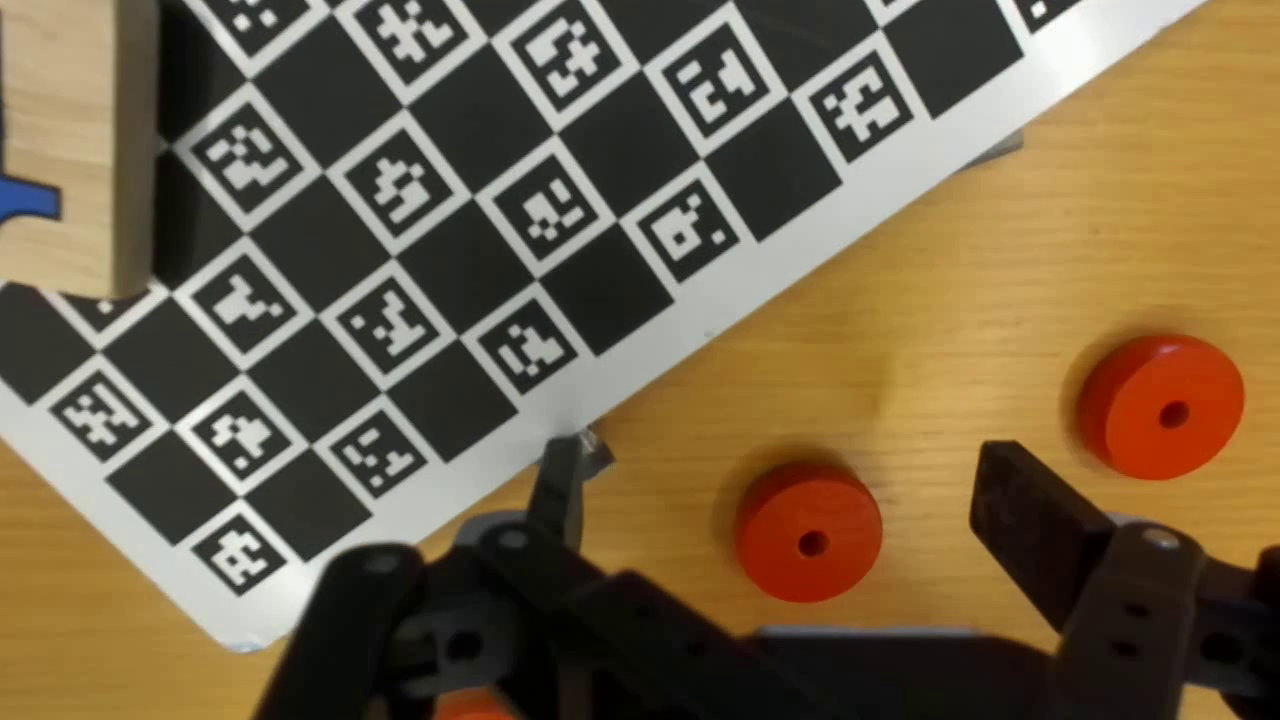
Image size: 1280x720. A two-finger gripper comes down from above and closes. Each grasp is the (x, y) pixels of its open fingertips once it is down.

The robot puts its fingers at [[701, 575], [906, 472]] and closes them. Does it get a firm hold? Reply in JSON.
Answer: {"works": true}

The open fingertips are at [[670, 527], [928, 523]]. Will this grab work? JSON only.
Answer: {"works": true}

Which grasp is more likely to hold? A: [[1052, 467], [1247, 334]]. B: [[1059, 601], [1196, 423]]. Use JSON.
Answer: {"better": "A", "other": "finger_hits_object"}

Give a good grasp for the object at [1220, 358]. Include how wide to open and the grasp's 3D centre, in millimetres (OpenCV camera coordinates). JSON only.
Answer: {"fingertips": [[1079, 498], [1224, 299]], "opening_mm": 59, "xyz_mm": [128, 10, 185]}

